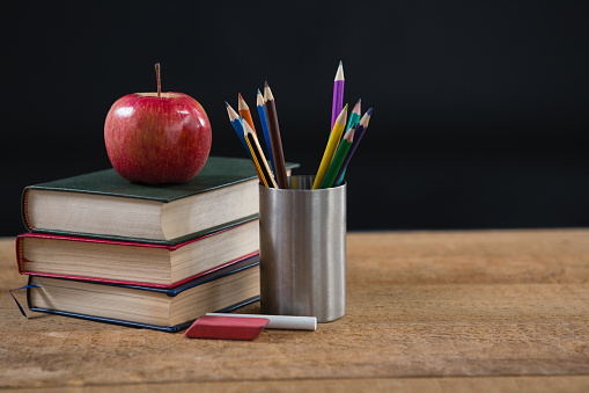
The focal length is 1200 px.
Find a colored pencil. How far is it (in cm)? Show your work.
Pixel: (275, 138)
Opposite edges: (266, 82), (284, 188)
Size in pixels = √((284 - 266)² + (188 - 82)²) = 108 px
Actual size ≈ 7.7 cm
Depth = focal length · actual size / size in pixels = 1200 · 7.7 / 108 = 85.6 cm
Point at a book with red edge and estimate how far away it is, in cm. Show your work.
Pixel: (134, 257)
Opposite edges: (16, 260), (257, 250)
Size in pixels = √((257 - 16)² + (260 - 250)²) = 241 px
Actual size ≈ 17.7 cm
Depth = focal length · actual size / size in pixels = 1200 · 17.7 / 241 = 88.1 cm
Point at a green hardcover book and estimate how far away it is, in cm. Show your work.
Pixel: (145, 203)
Opposite edges: (22, 212), (297, 166)
Size in pixels = √((297 - 22)² + (212 - 166)²) = 279 px
Actual size ≈ 20.5 cm
Depth = focal length · actual size / size in pixels = 1200 · 20.5 / 279 = 88.2 cm
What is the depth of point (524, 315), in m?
0.891
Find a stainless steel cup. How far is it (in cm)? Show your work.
Pixel: (303, 250)
Opposite edges: (300, 176), (306, 314)
Size in pixels = √((306 - 300)² + (314 - 176)²) = 138 px
Actual size ≈ 10.0 cm
Depth = focal length · actual size / size in pixels = 1200 · 10.0 / 138 = 87.0 cm
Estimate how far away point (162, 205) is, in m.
0.847
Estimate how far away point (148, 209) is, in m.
0.853
